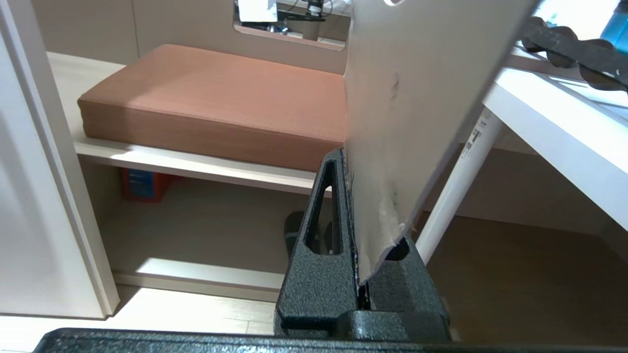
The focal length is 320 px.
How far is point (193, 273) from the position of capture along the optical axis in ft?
2.71

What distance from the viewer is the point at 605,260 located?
124.5 centimetres

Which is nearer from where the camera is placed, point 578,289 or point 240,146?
point 240,146

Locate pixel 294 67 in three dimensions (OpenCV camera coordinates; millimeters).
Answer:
(-57, -340, 934)

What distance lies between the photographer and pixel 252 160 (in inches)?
25.94

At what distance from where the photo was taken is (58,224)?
0.57 metres

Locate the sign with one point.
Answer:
(417, 97)

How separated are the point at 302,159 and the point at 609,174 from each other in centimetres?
49.1

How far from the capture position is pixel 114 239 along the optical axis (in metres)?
0.86

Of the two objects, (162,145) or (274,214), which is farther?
(274,214)

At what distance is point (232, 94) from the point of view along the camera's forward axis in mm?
705

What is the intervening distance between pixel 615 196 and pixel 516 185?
1.16m

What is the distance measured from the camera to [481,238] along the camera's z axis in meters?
1.20

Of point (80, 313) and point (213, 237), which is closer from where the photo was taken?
point (80, 313)

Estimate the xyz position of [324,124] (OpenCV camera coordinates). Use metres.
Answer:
(0.022, -0.121, 0.668)

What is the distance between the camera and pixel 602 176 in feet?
0.78

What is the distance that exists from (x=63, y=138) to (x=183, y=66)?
345mm

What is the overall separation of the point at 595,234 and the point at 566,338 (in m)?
0.69
